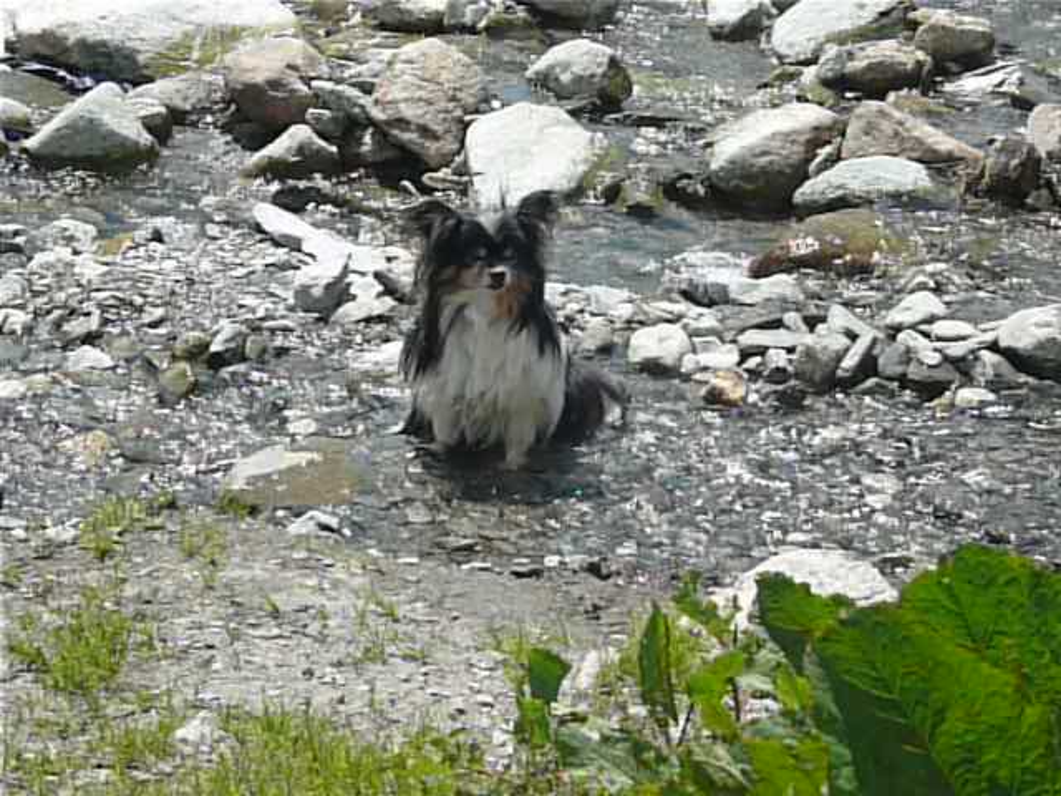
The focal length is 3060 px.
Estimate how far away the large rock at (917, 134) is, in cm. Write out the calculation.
Edges: (841, 146), (983, 155)
Real span ≈ 27.6 cm
Span in the image = √((983 - 841)² + (155 - 146)²) = 142 px
Depth = focal length · real span / span in the image = 3060 · 27.6 / 142 = 594.8 cm
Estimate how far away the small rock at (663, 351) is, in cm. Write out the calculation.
Edges: (626, 348), (691, 348)
Real span ≈ 12.3 cm
Span in the image = 691 - 626 = 65 px
Depth = focal length · real span / span in the image = 3060 · 12.3 / 65 = 579.0 cm
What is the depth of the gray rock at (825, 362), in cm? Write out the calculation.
Edges: (834, 332), (811, 389)
Real span ≈ 11.5 cm
Span in the image = √((834 - 811)² + (389 - 332)²) = 61 px
Depth = focal length · real span / span in the image = 3060 · 11.5 / 61 = 576.9 cm
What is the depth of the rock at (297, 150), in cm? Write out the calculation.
Edges: (247, 160), (340, 160)
Real span ≈ 17.7 cm
Span in the image = 340 - 247 = 93 px
Depth = focal length · real span / span in the image = 3060 · 17.7 / 93 = 582.4 cm
